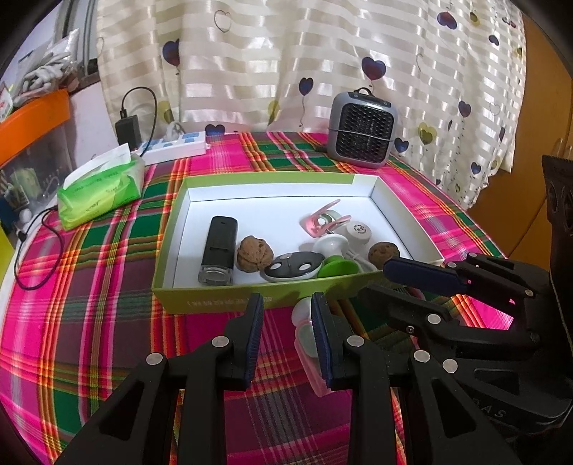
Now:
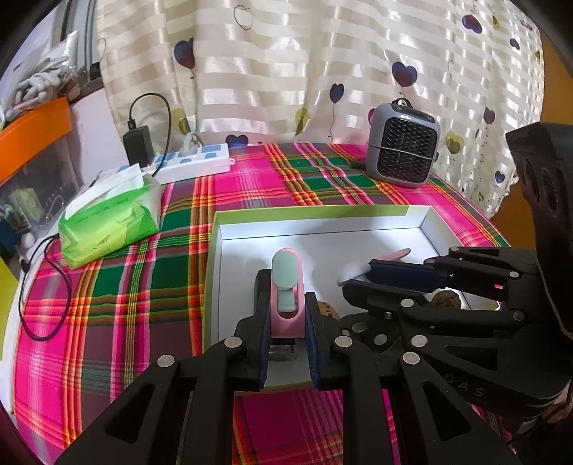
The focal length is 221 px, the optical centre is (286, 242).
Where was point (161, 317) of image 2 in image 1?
[134, 257]
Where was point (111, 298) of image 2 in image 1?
[96, 248]
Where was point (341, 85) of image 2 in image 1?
[310, 79]
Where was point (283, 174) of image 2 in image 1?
[250, 156]
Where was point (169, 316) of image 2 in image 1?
[141, 256]
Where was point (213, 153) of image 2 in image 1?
[192, 138]
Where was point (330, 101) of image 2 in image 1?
[299, 94]
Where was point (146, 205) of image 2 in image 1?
[132, 175]
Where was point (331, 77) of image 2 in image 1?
[300, 72]
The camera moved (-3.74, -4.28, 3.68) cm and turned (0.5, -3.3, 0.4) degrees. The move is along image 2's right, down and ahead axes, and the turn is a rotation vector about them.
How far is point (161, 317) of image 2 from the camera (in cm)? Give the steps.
Match in image 1: (134, 257)
Lens distortion: too large to triangulate
Estimated depth: about 15.0 cm
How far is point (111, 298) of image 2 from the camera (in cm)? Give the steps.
Match in image 1: (96, 248)
Lens distortion: too large to triangulate
Estimated depth: about 15.2 cm
